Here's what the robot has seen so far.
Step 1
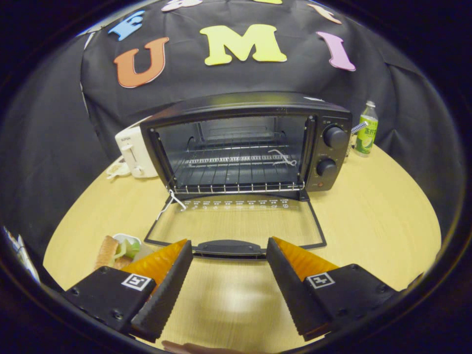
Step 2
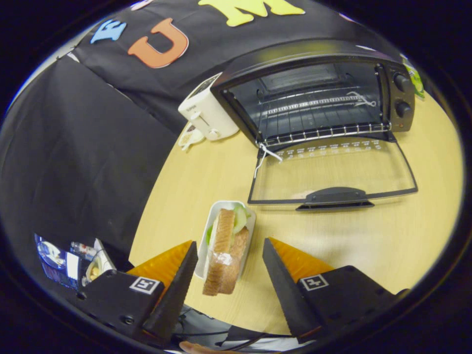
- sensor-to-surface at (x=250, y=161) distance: 36 centimetres
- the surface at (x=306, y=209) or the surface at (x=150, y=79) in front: the surface at (x=306, y=209)
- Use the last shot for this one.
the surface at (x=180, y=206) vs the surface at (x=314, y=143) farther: the surface at (x=180, y=206)
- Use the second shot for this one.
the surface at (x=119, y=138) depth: 65 centimetres
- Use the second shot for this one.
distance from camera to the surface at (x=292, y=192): 26 centimetres
